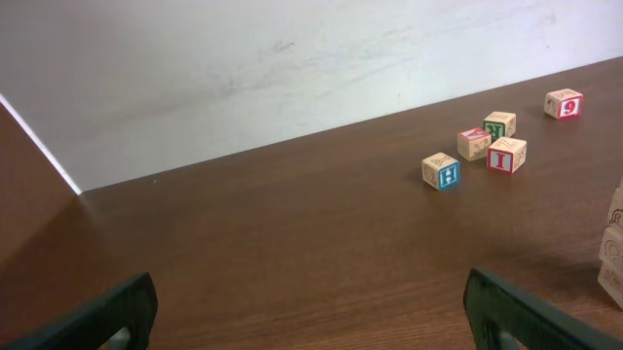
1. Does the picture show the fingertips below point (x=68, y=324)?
No.
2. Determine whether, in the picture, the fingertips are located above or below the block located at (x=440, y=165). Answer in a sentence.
In the picture, the fingertips are below the block located at (x=440, y=165).
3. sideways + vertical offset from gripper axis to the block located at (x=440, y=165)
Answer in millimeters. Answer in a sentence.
The alignment correction needed for the block located at (x=440, y=165) in the gripper's own frame is 152 millimeters right and 81 millimeters down.
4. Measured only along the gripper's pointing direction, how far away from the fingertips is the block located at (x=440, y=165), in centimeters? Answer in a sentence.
Moving straight along its axis, the tool tip reaches the level of the block located at (x=440, y=165) after 27.0 centimeters.
